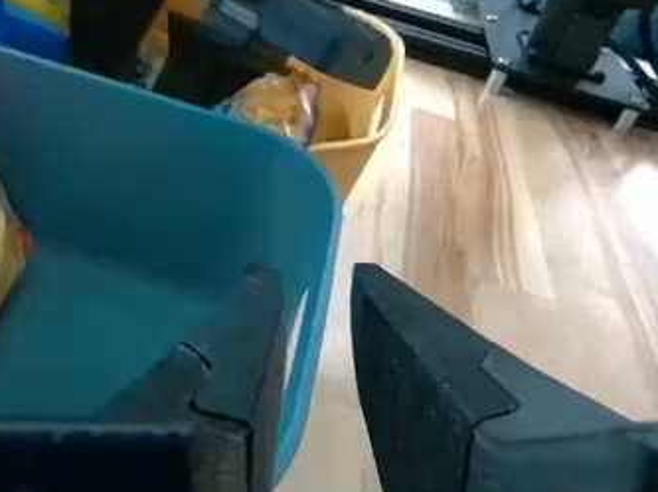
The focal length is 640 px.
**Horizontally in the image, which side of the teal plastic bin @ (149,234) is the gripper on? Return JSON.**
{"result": "right"}

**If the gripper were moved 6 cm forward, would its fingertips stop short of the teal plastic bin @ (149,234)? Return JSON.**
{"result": true}

